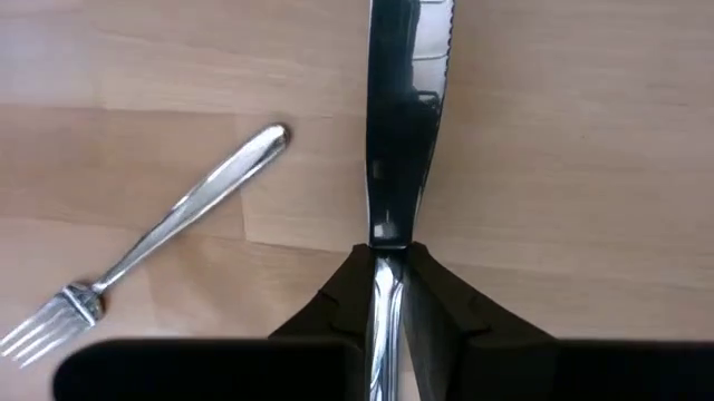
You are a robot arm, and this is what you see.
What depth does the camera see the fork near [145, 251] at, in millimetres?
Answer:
151 mm
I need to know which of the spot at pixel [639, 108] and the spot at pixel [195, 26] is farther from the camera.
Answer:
the spot at pixel [195, 26]
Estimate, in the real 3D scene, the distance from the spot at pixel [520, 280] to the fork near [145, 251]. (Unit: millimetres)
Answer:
145 mm
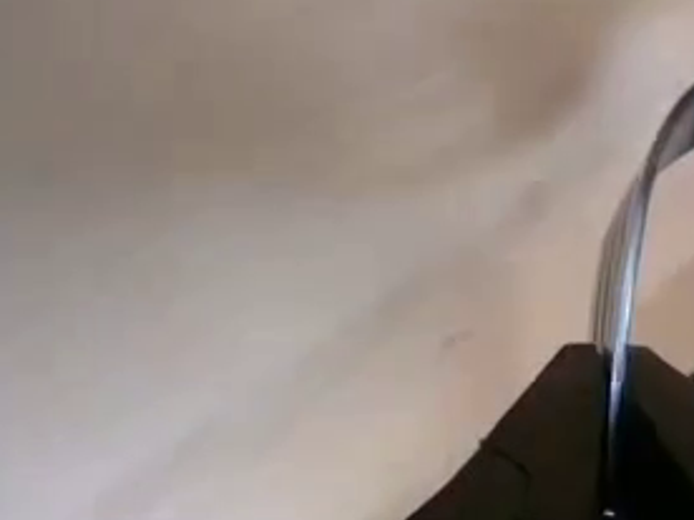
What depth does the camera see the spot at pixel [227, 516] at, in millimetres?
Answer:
140 mm
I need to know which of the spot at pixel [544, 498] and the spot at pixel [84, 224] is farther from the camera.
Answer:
the spot at pixel [84, 224]
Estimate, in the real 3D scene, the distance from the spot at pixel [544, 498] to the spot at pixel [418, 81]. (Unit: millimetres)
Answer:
65 mm
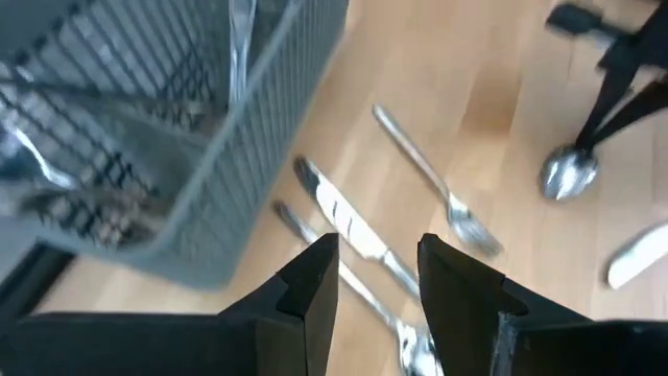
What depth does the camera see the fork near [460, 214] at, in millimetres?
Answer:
288 mm
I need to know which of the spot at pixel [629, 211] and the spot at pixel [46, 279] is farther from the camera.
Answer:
the spot at pixel [629, 211]
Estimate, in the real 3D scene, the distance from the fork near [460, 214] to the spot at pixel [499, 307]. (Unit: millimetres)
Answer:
240 mm
